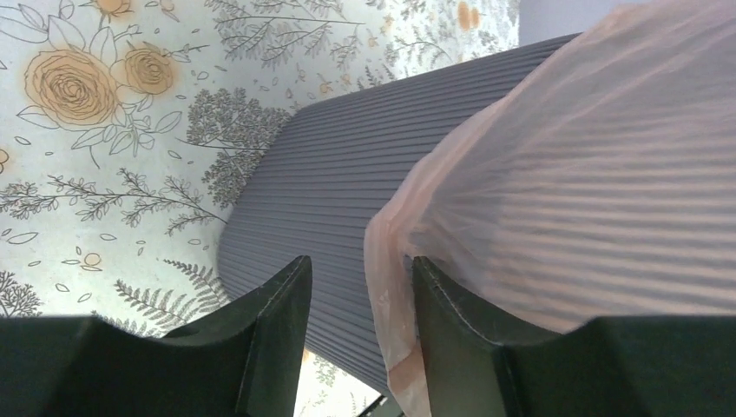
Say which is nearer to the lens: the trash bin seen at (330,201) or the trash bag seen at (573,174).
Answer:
The trash bag.
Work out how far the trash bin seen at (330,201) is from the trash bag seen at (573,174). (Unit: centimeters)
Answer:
~12.2 centimeters.
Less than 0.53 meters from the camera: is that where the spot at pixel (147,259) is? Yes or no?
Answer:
Yes.
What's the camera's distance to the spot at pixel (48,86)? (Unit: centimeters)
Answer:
~18.7 centimeters.
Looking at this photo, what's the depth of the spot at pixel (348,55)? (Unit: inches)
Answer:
~14.0 inches.
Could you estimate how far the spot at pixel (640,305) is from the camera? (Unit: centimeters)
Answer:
~10.0 centimeters.
